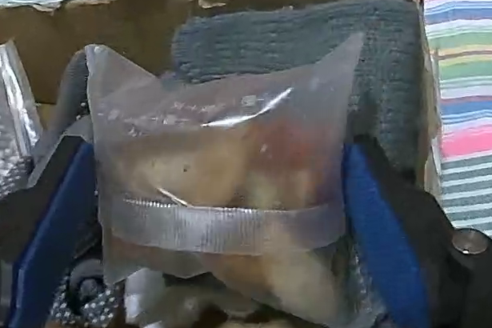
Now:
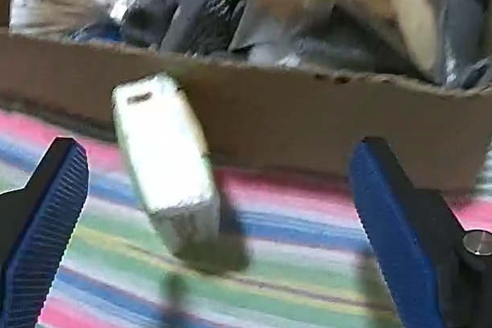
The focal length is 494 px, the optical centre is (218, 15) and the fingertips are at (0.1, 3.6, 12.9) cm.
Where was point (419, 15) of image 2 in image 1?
[302, 272]
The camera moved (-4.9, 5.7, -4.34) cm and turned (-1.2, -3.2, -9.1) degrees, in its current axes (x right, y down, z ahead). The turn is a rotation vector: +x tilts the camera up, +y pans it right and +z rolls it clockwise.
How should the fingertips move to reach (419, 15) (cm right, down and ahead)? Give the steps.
In image 1: (302, 272)
Lens distortion: large, but it mostly cancels out here
Without the rotation = (302, 272) rotated by (1.2, 3.2, 9.1) degrees = (288, 273)
Parallax in y = 273 - 15 = 258 px
Pixels from centre = 273 - 15 = 258 px
Depth = (focal length × move down - pixels from centre × move ahead) / parallax = (494 × 5.7 - 258 × (-4.34)) / 258 = (2815.8 - (-1119.72)) / 258 = 3935.52 / 258 = 15.3 cm
Right of the camera ≈ 6.6 cm
Down from the camera ≈ 0.0 cm
Offset = (right, down, depth) - fingertips = (6.6, 0.0, 15.3) - (0.1, 3.6, 12.9) = (6.5, -3.6, 2.4) cm
Between the fingers? no
